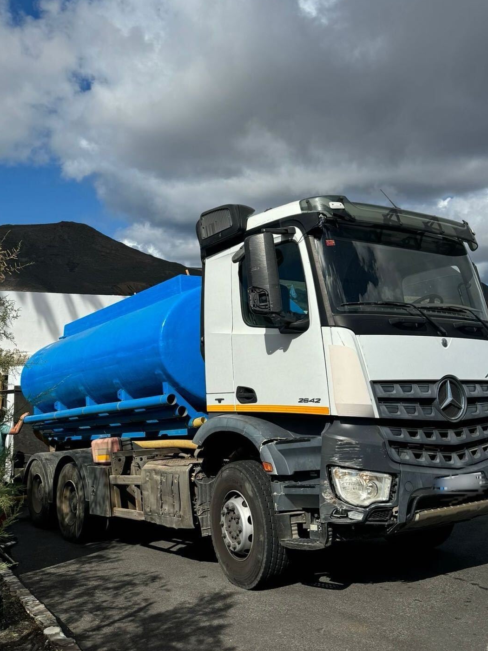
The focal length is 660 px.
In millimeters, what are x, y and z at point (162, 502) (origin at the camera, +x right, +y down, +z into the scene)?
(-770, 1677, 6233)

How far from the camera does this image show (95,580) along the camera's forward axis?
5.98m

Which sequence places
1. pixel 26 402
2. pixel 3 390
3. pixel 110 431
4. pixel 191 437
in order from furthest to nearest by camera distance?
pixel 26 402 > pixel 110 431 > pixel 191 437 > pixel 3 390

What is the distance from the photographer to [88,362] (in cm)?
772

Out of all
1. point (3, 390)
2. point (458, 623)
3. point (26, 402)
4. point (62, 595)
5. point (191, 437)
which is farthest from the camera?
point (26, 402)

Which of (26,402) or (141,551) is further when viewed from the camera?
(26,402)

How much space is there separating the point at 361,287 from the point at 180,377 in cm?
212

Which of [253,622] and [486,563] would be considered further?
[486,563]

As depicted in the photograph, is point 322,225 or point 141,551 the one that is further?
point 141,551

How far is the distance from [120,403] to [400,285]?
3.40 m

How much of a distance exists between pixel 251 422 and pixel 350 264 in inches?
56.7

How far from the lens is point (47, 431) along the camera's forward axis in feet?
32.5

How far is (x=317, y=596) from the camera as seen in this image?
16.4ft

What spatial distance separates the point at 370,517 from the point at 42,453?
19.9ft

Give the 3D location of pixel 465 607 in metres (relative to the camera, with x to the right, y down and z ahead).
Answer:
(1.55, 1.97, 4.59)

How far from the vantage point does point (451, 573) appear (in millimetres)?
5481

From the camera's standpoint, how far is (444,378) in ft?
15.9

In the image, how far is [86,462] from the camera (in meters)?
7.79

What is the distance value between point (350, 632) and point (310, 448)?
124 centimetres

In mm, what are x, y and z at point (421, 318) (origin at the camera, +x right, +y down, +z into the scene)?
(1336, -50, 4970)

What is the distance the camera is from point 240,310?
5564 millimetres

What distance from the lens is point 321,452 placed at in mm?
4640

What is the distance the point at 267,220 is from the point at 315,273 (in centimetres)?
82
